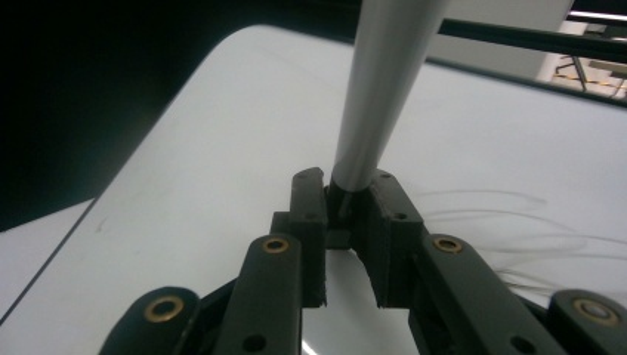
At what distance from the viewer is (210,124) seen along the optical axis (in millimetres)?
174

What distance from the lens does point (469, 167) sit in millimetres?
109

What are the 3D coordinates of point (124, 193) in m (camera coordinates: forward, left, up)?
(0.181, 0.106, -0.009)

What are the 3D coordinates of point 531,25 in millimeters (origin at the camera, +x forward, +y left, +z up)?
(1264, -867, 600)

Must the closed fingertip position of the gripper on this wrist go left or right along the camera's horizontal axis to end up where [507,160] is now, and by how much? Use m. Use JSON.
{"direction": "right", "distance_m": 0.055}

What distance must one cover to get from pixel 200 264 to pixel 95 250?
7.6cm

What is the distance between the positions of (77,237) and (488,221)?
208mm

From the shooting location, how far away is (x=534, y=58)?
4.313 feet

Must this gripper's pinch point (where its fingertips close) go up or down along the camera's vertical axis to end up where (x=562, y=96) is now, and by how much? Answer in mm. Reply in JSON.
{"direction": "up", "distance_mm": 33}

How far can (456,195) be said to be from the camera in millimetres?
107

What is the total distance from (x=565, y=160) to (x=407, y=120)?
52mm

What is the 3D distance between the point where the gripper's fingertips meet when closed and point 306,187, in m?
0.02

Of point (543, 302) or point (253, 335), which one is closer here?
point (253, 335)

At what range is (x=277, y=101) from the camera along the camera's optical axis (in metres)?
0.16

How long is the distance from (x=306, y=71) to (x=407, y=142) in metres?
0.07

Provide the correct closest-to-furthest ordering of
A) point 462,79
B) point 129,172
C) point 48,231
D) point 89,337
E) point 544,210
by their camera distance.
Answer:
point 544,210, point 462,79, point 89,337, point 129,172, point 48,231

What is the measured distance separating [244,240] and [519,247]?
0.10m

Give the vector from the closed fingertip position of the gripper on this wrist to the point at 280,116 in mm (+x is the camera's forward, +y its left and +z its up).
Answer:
(43, 25, 36)

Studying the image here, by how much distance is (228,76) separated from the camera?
0.608 ft

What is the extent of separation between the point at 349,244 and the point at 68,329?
0.502 feet

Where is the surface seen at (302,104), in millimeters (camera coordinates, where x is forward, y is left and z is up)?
(152, 5, 34)

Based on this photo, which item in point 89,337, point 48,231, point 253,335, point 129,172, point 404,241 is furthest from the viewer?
point 48,231

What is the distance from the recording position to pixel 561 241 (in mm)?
90

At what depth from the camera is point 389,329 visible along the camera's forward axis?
9.2cm

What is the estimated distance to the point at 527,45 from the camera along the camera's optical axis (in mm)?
824

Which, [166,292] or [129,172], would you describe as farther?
[129,172]
